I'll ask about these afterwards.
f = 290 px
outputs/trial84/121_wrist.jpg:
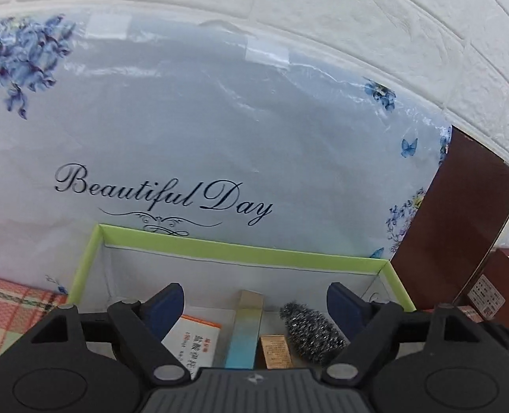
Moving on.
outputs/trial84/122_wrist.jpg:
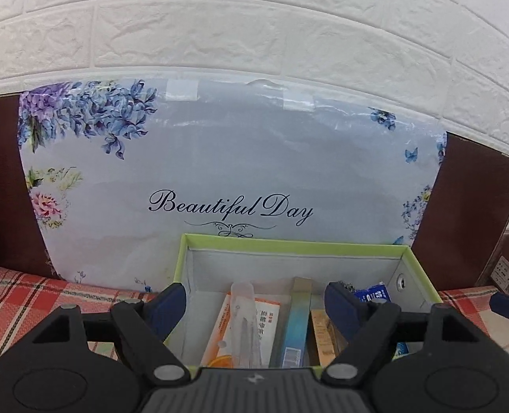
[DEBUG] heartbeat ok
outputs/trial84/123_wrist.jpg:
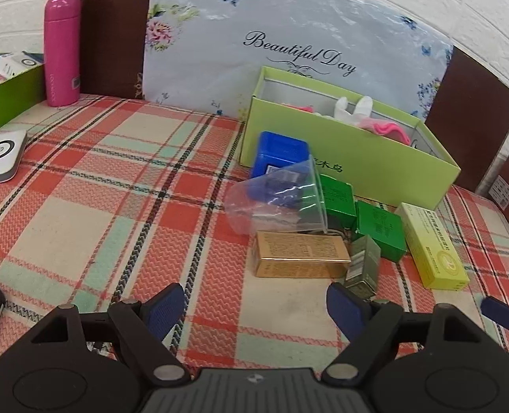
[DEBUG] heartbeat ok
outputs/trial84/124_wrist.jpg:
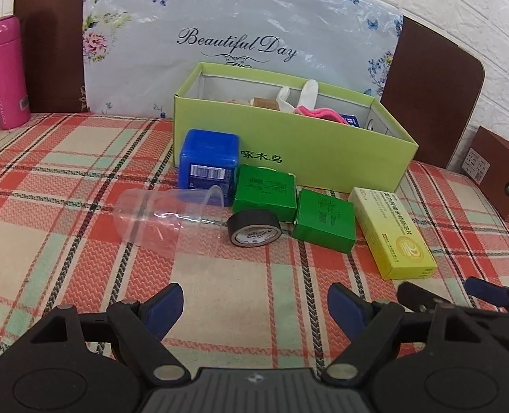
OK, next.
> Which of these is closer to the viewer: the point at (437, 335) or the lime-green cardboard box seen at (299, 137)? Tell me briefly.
That's the point at (437, 335).
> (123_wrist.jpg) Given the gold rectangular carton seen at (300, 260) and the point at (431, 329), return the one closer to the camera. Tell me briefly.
The point at (431, 329), I think.
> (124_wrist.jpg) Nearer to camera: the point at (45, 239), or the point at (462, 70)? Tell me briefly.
The point at (45, 239) is in front.
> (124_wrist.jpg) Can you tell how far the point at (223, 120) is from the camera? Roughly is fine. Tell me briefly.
The camera is 29 cm from the point at (223, 120).
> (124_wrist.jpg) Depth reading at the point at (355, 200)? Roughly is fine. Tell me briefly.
I'd estimate 33 cm.
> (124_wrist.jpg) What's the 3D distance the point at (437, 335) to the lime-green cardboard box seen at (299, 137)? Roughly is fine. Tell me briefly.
About 26 cm, straight-line.
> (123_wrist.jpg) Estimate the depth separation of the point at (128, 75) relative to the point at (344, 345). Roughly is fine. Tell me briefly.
The point at (128, 75) sits 23 cm further back.
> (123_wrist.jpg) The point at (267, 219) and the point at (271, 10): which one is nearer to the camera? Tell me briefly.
Going with the point at (267, 219).
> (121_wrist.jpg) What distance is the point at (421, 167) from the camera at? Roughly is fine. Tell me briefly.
About 24 cm.
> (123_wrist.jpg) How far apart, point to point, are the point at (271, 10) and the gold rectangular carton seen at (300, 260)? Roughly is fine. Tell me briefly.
I get 35 cm.
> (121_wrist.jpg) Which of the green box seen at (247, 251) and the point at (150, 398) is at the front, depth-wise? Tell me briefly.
That's the point at (150, 398).
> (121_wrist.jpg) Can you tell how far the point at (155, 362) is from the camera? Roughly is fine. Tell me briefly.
6 cm, roughly.
